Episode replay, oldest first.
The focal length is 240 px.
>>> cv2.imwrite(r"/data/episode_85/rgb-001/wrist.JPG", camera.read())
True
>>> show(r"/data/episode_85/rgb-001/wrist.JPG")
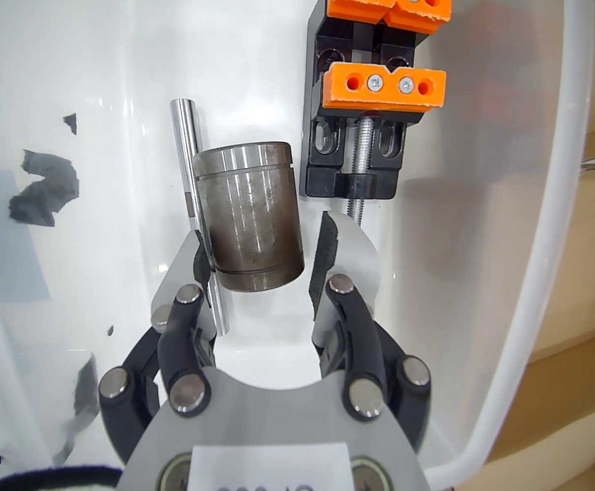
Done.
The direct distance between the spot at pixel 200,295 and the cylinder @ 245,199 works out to 0.052 metres.
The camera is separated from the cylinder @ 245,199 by 0.114 metres.
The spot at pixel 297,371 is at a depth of 0.199 metres.
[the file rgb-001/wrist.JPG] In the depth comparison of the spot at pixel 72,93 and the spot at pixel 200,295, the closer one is the spot at pixel 200,295.
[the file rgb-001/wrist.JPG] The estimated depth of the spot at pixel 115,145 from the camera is 0.134 metres.
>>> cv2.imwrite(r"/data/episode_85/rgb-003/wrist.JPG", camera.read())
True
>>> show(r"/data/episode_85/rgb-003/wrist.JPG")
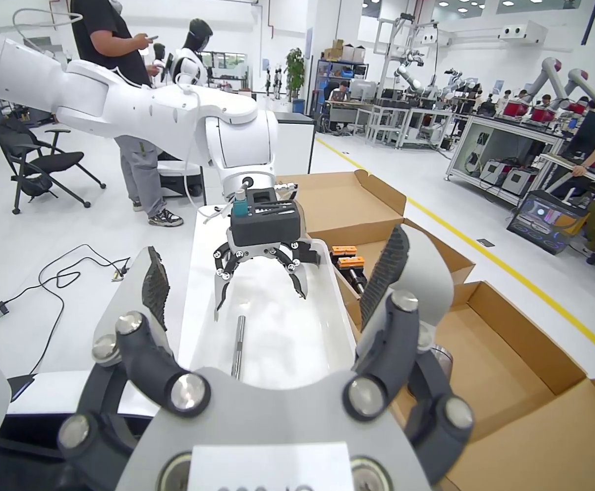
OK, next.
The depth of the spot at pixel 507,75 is 4.389 metres.
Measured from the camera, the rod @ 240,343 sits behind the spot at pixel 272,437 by 0.335 metres.
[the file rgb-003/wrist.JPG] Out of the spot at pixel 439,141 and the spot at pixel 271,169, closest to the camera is the spot at pixel 271,169.
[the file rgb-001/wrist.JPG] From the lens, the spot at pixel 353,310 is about 0.081 metres away.
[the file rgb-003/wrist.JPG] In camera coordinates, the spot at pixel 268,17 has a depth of 4.494 metres.
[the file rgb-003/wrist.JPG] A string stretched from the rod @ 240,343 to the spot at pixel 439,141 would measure 5.796 metres.
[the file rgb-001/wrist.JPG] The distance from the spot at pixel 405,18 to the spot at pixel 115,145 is 0.174 metres.
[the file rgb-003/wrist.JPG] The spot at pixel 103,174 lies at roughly 2.536 metres from the camera.
